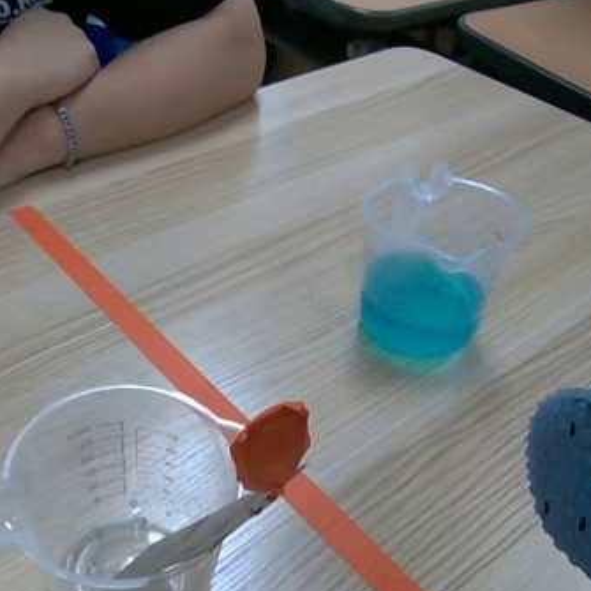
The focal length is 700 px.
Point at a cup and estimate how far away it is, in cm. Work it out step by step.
Position in the image: (431, 216)
Endpoints: (379, 347), (464, 178)
Apparent size = sqrt((464 - 379)^2 + (347 - 178)^2) = 189 px
Physical size ≈ 11.8 cm
Distance from the camera = focal length * physical size / apparent size = 700 * 11.8 / 189 = 43.7 cm
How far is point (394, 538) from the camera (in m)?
0.353
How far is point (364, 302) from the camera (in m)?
0.439
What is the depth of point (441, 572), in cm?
34.1
